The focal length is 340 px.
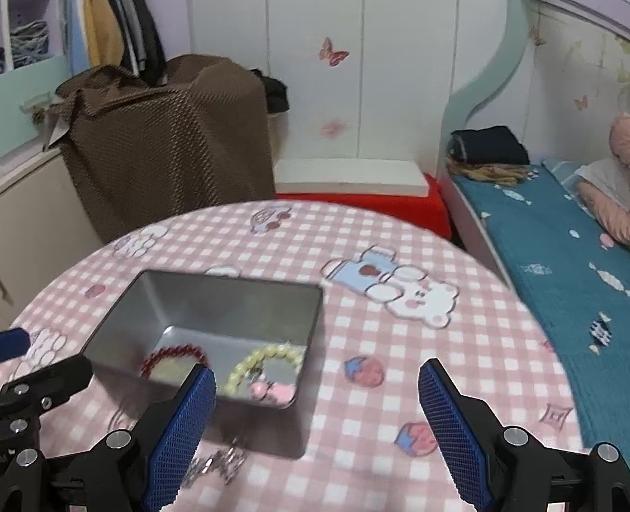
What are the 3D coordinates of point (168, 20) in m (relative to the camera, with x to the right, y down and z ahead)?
(-0.631, -1.047, 1.158)

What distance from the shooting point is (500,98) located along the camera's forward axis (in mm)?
1292

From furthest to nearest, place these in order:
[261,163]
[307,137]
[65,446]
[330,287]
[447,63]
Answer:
[307,137], [447,63], [261,163], [330,287], [65,446]

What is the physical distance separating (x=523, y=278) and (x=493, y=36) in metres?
1.127

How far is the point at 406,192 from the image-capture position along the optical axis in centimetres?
131.8

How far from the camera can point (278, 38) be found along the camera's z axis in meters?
1.273

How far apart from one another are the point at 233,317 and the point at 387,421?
5.41 inches

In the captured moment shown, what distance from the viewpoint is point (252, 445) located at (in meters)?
0.185

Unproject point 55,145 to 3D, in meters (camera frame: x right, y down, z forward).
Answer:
(-0.773, -0.353, 0.784)

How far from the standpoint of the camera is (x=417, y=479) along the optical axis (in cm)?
17.2

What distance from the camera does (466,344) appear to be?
26.1 centimetres

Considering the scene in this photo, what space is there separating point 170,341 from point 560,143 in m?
1.847

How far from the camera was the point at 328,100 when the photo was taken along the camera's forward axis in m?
1.428

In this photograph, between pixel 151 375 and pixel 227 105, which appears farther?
pixel 227 105

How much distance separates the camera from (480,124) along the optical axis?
1378 millimetres

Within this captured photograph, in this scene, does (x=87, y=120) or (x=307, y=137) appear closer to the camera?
(x=87, y=120)

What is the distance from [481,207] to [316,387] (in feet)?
3.547

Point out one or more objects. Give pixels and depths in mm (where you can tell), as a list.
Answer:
- grey metal tin [123,303]: 223 mm
- pink charm [272,391]: 223 mm
- pale yellow bead bracelet [275,353]
- blue sheet [626,332]
- pink checked round table [475,358]: 248 mm
- dark red bead bracelet [174,353]
